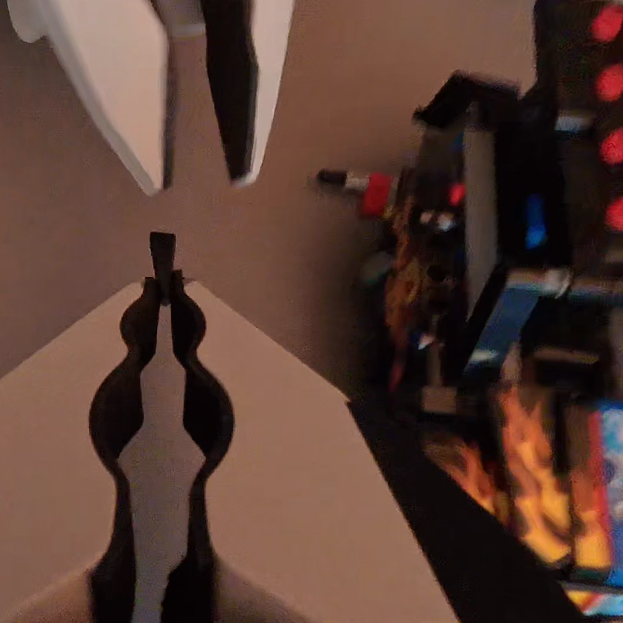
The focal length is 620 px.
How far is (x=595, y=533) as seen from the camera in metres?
0.144

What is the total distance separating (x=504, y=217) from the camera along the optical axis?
0.577 feet

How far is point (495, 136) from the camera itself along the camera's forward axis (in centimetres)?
18.3

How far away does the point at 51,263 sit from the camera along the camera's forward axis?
19.5 cm

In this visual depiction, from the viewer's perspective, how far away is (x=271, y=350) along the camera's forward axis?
0.352 ft

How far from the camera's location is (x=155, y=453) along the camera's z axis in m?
0.182

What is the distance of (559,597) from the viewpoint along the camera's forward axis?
7.4cm

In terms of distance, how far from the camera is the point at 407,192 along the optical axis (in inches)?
7.30
